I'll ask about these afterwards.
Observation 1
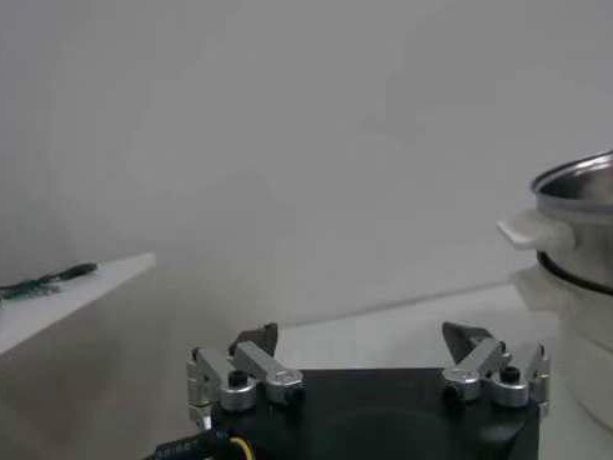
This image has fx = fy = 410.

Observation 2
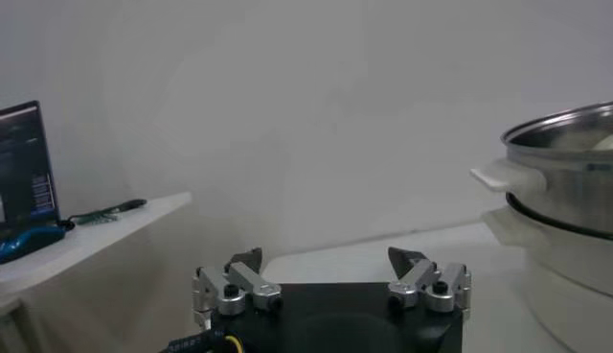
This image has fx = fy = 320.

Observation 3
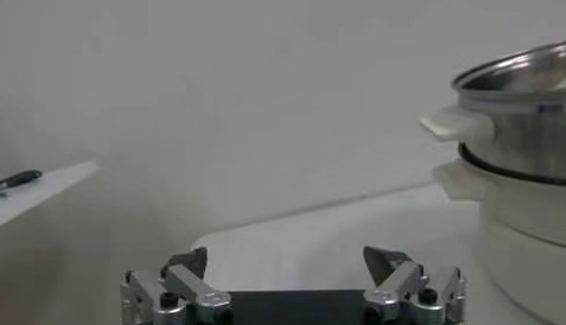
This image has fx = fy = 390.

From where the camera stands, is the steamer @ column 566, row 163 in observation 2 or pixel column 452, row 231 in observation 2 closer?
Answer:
the steamer @ column 566, row 163 in observation 2
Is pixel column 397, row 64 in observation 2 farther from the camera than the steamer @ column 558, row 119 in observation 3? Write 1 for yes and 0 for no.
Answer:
1
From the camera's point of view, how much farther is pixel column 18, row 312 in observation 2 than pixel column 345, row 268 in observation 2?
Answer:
about 33.7 centimeters
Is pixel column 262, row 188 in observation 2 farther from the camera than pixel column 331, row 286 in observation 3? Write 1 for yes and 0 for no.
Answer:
1
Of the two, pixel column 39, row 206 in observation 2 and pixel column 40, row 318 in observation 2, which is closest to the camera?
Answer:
pixel column 39, row 206 in observation 2
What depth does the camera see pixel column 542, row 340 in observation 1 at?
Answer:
about 51.1 centimeters
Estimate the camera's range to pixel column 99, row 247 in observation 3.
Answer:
about 81.0 centimeters
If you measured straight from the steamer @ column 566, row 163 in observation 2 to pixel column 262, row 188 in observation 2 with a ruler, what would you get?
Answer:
about 57.2 centimeters
